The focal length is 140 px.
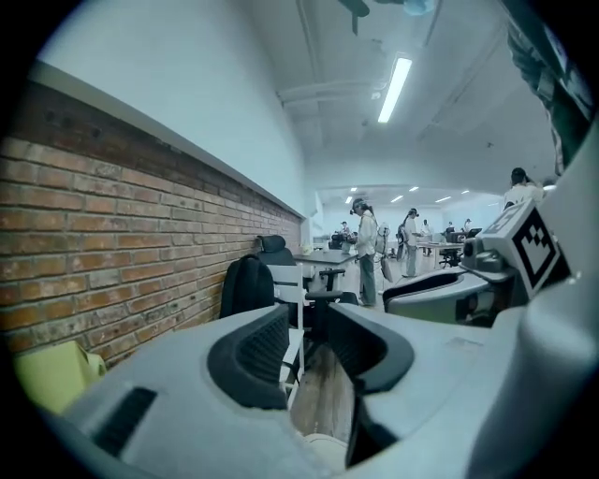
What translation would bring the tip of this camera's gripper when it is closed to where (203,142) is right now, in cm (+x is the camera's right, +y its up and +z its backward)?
(-45.3, 47.7, -37.8)

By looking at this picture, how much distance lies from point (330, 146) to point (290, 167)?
1726 millimetres

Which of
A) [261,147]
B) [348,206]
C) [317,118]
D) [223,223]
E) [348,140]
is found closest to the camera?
[223,223]

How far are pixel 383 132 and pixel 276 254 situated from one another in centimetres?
346.7

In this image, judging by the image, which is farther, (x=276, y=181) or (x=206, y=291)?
(x=276, y=181)

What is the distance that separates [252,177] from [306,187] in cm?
230.1

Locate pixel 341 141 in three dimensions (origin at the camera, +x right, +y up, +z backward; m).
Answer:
(0.887, 2.194, -2.838)

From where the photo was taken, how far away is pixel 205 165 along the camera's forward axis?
2.141 ft

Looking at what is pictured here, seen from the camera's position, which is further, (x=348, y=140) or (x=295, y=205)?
(x=348, y=140)

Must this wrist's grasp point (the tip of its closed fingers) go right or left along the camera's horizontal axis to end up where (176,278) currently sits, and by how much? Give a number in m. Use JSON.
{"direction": "left", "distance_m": 0.569}

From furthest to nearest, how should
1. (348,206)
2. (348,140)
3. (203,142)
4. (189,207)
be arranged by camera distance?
(348,206)
(348,140)
(189,207)
(203,142)

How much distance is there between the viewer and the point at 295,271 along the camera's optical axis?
843 millimetres

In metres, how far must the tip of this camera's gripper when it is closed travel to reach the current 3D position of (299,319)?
0.848

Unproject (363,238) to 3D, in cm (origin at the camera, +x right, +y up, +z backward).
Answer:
(77.5, -1.8, -171.3)

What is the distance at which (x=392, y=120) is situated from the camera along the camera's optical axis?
2.075m

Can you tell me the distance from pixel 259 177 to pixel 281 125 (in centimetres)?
100.9

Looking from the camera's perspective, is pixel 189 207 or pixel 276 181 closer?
pixel 189 207

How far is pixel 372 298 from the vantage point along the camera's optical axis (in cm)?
181.9

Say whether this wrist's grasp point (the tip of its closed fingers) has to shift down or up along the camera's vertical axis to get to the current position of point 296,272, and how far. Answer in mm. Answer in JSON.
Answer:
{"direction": "down", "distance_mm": 166}

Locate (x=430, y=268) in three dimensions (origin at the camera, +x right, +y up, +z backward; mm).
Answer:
(3278, -833, -2860)

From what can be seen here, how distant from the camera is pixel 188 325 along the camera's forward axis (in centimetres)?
50.3

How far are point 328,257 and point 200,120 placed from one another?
1699mm

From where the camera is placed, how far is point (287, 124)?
67.82 inches

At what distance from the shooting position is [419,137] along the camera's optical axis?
2.382 metres

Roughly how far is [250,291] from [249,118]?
117.4cm

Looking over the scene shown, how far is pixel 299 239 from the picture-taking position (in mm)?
2996

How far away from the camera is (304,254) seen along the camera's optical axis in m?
1.921
